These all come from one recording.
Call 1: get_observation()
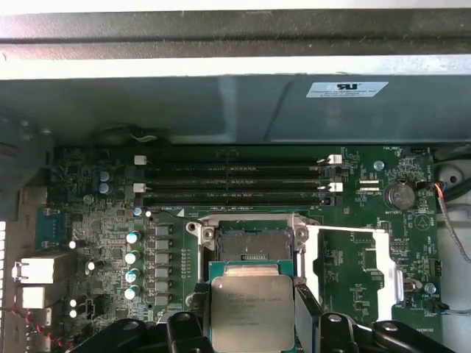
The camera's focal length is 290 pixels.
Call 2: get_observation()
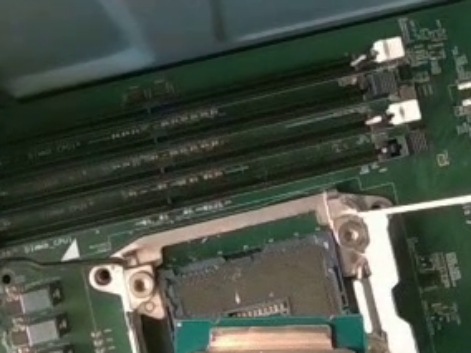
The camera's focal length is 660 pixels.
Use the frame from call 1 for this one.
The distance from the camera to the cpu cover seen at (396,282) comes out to 16.3 cm.
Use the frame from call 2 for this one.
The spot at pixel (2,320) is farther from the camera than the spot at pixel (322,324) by 6.6 cm.
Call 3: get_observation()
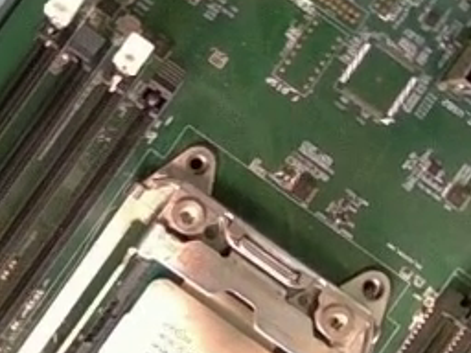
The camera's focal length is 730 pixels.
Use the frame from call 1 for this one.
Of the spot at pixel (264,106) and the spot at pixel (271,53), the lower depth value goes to the spot at pixel (271,53).
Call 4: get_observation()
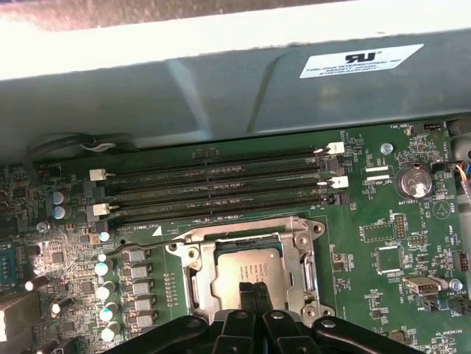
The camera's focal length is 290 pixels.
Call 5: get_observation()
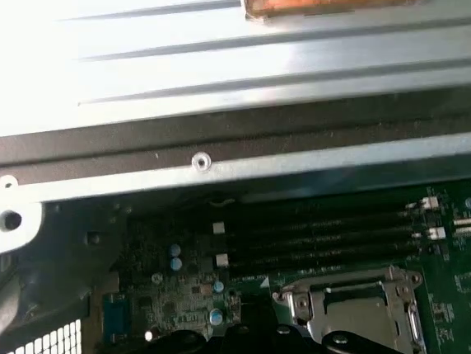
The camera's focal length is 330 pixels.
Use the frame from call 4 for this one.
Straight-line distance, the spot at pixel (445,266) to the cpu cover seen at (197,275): 16.3 cm.
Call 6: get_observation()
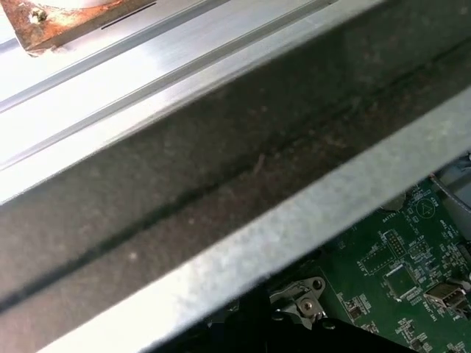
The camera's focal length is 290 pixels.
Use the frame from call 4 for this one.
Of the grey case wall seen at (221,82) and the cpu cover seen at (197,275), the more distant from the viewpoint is the cpu cover.
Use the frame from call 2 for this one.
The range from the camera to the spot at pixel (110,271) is 21.9 cm.
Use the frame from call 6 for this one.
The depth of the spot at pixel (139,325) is 2.6 cm.
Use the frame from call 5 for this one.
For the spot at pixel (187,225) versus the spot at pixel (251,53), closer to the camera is the spot at pixel (187,225).
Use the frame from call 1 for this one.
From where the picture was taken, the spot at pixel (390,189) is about 22.1 cm away.
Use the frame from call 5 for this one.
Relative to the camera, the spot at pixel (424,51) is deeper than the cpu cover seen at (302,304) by 6.6 cm.
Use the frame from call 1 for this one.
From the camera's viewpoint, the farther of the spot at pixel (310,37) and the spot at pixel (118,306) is the spot at pixel (118,306).
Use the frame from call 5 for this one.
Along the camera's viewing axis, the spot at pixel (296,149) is 8.5 cm out.
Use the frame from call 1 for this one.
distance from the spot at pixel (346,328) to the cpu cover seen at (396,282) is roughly 8.4 cm
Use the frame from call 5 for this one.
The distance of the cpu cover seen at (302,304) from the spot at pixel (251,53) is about 20.2 cm.
